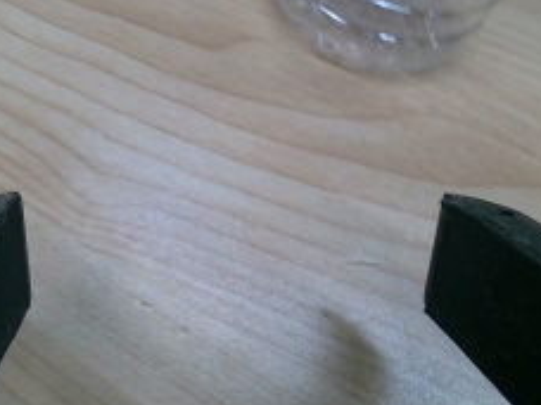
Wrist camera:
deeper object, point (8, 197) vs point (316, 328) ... Point (316, 328)
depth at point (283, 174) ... 13.6cm
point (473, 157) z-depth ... 15.2cm
